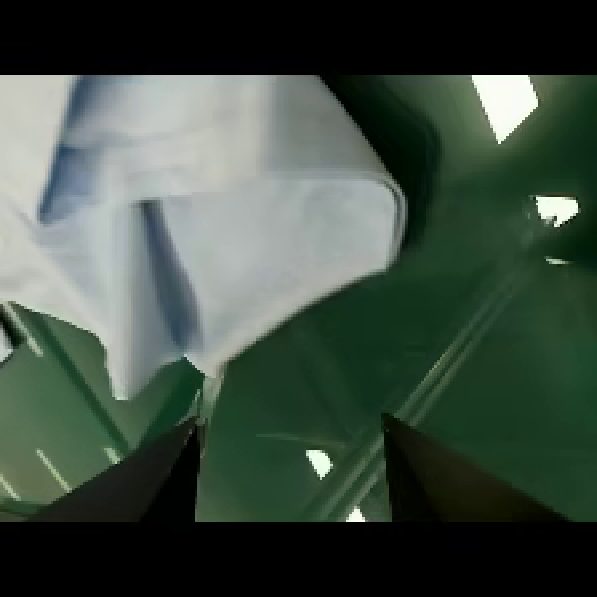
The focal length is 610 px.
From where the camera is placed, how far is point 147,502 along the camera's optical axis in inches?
4.95

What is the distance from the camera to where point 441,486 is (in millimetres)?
122

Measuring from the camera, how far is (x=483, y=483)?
11.9cm

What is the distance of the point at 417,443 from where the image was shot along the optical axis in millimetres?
142

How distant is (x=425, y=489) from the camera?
0.129 m

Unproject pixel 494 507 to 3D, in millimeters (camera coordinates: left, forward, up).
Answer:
(-42, 110, -32)

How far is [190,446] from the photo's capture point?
15.4 cm

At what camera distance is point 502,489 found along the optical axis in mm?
117

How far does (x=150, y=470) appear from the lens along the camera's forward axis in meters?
0.132

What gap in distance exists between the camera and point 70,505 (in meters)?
0.116
